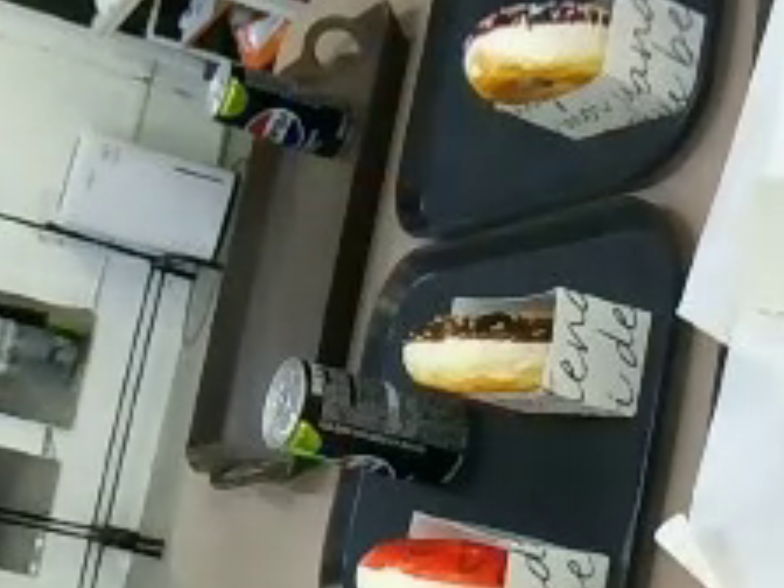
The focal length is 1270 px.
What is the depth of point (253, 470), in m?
1.012
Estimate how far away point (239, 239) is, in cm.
120.0
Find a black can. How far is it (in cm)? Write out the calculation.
Position in the image: (323, 411)
Edge pixels: (268, 399), (464, 452)
Apparent size = sqrt((464 - 268)^2 + (452 - 399)^2) = 203 px
Real size ≈ 11.9 cm
Distance = focal length * real size / apparent size = 1270 * 11.9 / 203 = 74.4 cm
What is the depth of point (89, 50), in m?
4.444
